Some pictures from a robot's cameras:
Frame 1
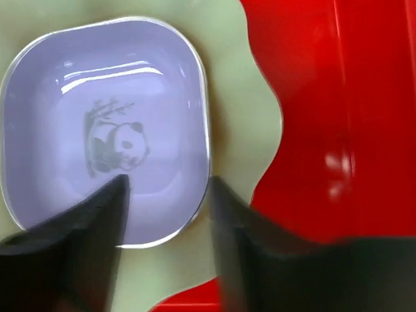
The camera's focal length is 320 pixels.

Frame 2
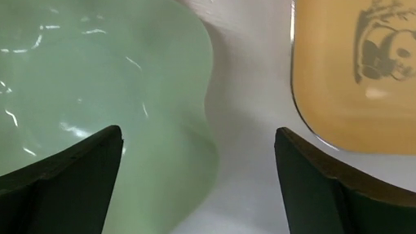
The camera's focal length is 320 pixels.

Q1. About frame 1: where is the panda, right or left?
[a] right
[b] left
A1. [b] left

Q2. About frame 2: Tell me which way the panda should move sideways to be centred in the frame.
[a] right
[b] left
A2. [b] left

